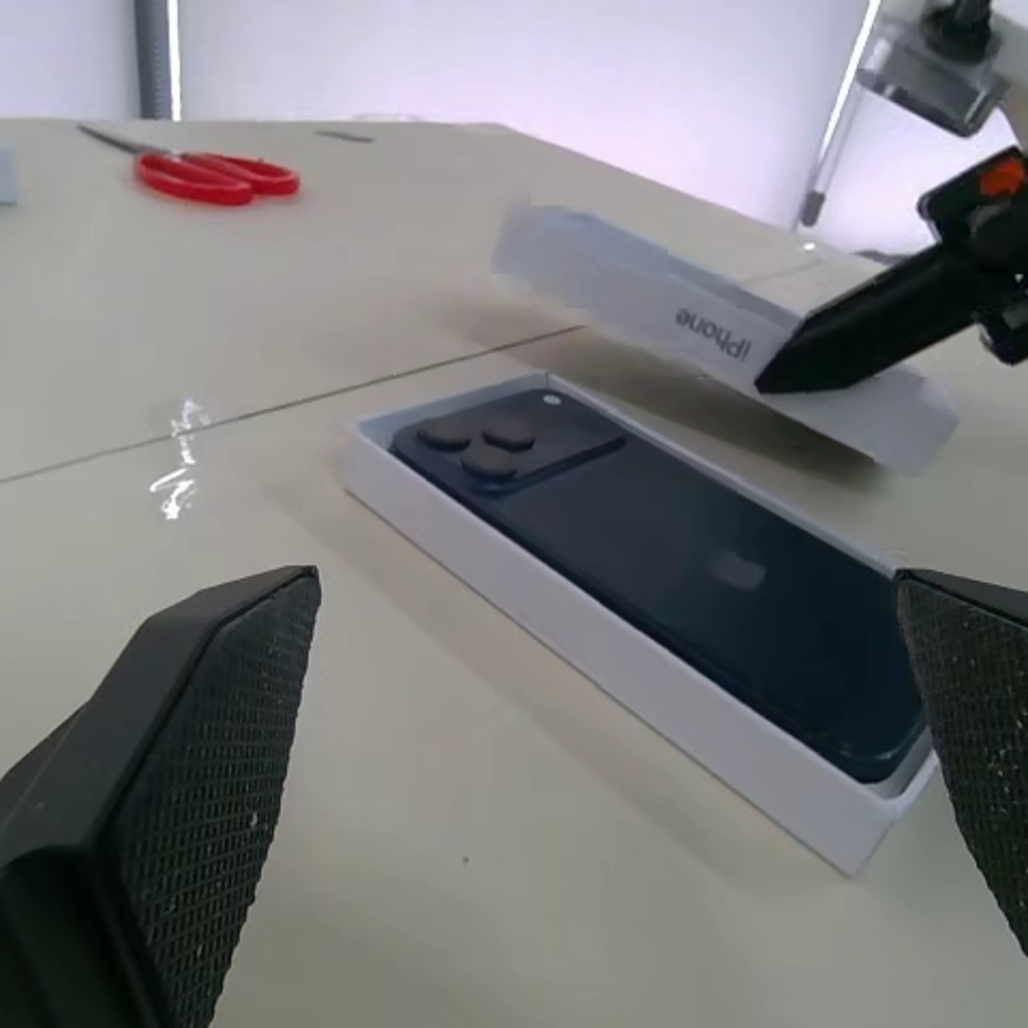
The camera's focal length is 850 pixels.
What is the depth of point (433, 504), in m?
0.221
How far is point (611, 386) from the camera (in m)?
0.348
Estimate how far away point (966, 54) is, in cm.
22.1
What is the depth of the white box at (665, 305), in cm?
31.2
